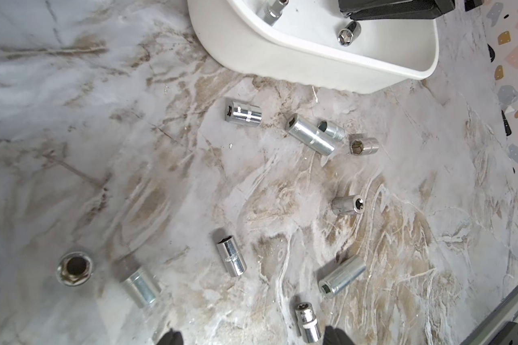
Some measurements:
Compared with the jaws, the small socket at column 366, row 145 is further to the right in the image.
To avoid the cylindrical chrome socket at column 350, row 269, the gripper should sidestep left.
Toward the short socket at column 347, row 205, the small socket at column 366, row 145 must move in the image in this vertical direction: down.
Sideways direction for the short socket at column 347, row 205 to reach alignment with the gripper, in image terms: left.
